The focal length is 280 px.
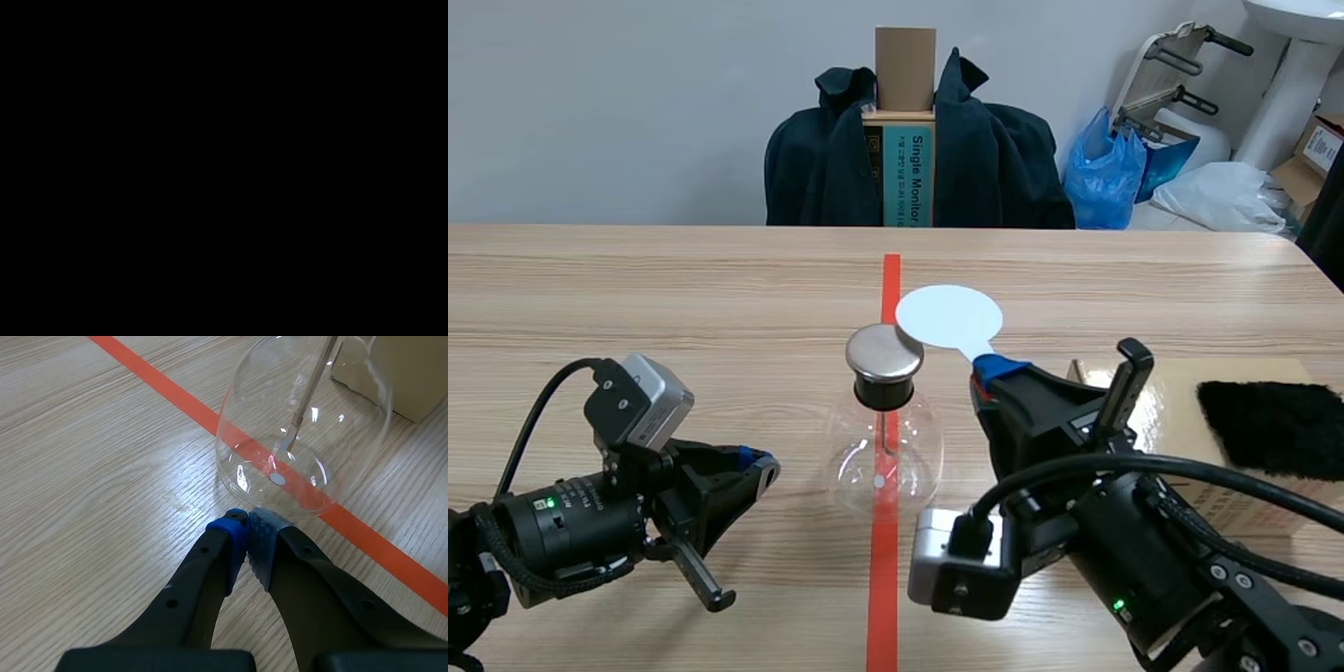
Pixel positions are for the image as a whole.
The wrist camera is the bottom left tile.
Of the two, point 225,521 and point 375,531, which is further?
point 375,531

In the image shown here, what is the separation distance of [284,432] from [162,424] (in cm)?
10.0

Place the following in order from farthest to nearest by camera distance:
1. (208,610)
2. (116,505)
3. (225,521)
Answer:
(116,505) → (225,521) → (208,610)

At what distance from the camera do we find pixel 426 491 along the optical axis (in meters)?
0.21

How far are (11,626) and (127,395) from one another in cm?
18.6

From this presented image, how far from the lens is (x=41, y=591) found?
151 mm

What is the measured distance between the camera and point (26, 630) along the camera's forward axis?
0.14 m

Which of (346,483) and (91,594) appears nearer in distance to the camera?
(91,594)

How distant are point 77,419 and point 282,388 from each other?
181 millimetres

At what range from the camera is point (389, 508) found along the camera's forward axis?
7.87 inches

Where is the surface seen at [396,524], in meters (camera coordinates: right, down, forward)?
(0.120, 0.010, 0.193)

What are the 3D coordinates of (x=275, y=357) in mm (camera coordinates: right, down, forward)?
(51, -157, 282)

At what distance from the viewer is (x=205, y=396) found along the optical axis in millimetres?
243

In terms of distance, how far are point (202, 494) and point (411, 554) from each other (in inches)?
5.75

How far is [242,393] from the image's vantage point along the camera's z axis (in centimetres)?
24.7

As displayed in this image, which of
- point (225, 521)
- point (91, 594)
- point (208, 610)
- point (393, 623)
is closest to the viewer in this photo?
point (393, 623)

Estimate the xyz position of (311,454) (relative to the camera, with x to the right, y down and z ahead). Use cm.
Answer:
(6.8, -4.4, 21.9)

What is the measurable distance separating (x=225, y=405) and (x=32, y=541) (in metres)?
0.18

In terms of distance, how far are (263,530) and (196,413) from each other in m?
0.14

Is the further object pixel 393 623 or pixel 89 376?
pixel 89 376

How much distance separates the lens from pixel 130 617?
148 millimetres

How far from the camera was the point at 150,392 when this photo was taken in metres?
0.24

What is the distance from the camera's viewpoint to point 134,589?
0.511ft
